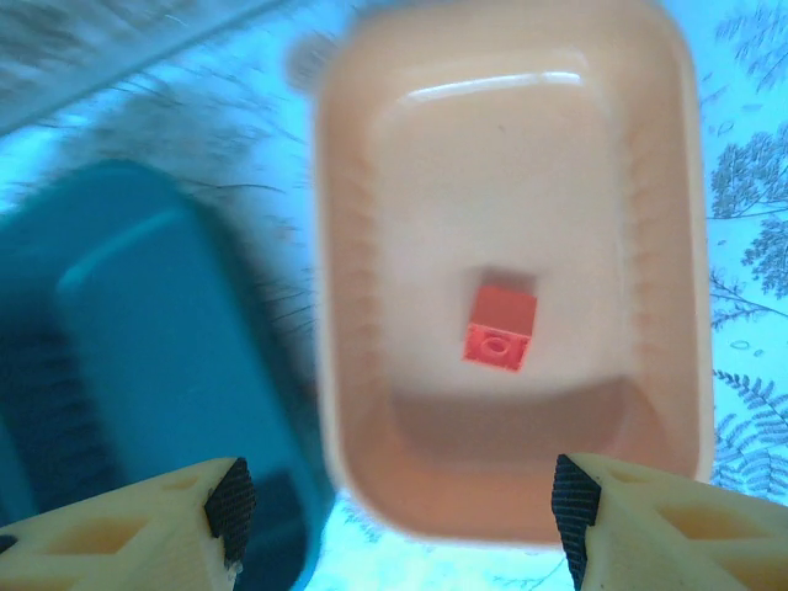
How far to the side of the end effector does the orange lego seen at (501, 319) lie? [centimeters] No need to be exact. 5 centimeters right.
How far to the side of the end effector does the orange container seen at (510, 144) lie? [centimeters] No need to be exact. 6 centimeters right.
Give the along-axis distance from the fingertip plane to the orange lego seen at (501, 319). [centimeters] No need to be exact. 15 centimeters.
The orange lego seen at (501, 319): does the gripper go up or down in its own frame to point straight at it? Down.
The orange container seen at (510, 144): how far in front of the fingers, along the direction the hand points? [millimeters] 201 millimeters.
